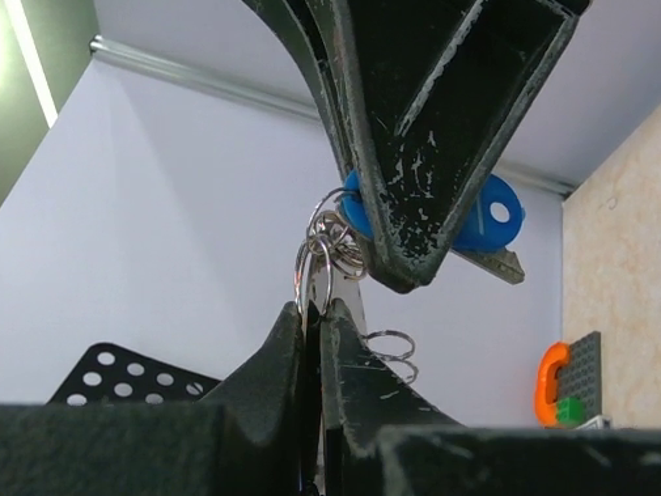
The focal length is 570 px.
[INFO] pixel (282, 62) vs pixel (613, 41) farther: Pixel (282, 62)
[INFO] shallower of pixel (20, 138) and pixel (526, 98): Pixel (526, 98)
[INFO] pixel (638, 106) distance from lens: 91.1 cm
[INFO] estimated depth of pixel (119, 190): 93.7 cm
